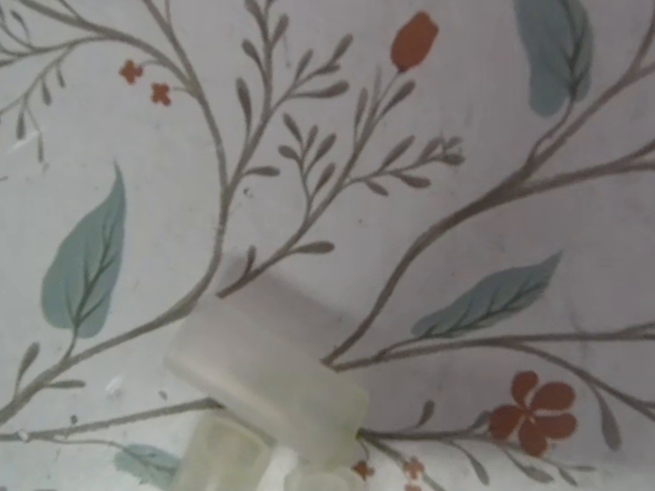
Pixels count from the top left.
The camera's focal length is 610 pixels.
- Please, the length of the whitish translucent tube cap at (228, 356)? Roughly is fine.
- The overall length of the whitish translucent tube cap at (228, 356) works out to 4cm.
